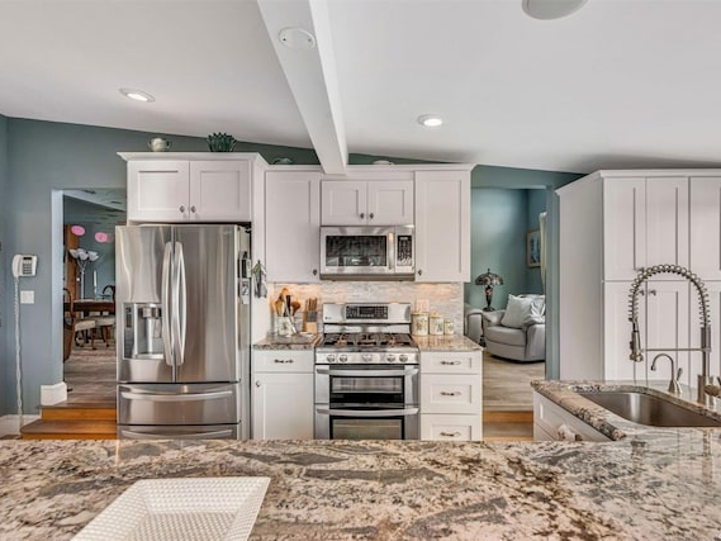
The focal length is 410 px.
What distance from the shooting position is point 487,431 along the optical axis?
356cm

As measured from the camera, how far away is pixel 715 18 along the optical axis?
60.7 inches

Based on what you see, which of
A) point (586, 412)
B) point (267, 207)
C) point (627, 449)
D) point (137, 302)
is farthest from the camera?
point (267, 207)

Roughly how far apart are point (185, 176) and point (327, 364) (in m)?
1.76

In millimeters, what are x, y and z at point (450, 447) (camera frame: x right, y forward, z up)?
(243, 1097, -480)

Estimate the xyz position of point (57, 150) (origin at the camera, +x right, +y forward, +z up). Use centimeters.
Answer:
(-272, 362, 108)

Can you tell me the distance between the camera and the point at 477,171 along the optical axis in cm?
371

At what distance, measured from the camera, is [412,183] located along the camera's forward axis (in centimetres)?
330

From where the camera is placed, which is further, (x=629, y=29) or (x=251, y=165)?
(x=251, y=165)

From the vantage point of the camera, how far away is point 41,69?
2.57 metres

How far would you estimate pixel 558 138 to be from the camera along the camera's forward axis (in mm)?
2898

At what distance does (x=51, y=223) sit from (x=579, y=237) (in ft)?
15.3

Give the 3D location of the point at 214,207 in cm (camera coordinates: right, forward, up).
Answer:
(-110, 305, 48)

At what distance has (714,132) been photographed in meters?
2.63

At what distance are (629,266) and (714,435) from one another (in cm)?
223

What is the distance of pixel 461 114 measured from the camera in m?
2.58

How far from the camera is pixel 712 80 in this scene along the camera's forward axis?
1992 mm

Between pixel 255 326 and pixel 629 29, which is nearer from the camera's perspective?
pixel 629 29

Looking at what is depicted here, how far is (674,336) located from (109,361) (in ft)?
21.4

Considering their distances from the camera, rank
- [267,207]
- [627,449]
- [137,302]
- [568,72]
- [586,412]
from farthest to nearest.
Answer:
[267,207] → [137,302] → [568,72] → [586,412] → [627,449]

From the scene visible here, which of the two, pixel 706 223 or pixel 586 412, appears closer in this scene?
pixel 586 412

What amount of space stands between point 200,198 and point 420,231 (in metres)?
1.72

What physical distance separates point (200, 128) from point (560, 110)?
2740 millimetres
